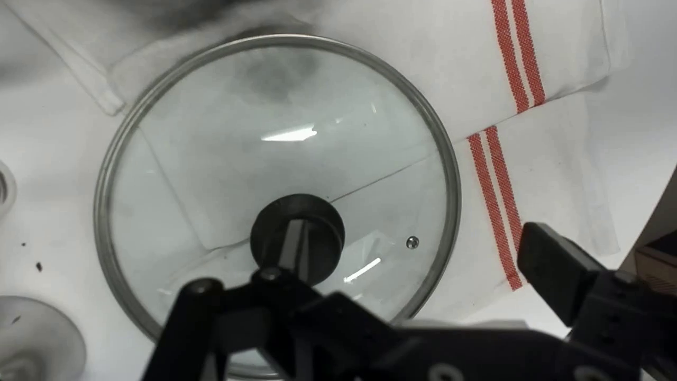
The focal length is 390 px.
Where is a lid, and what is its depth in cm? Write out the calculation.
Location: (283, 117)
Endpoints: (96, 195), (456, 168)
Apparent size = sqrt((456 - 96)**2 + (195 - 168)**2) = 361 px
Actual size ~ 25.3 cm
Distance = focal length * actual size / apparent size = 390 * 25.3 / 361 = 27.3 cm
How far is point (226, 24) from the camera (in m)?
0.247
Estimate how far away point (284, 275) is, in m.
0.115
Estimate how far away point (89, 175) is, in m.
0.254
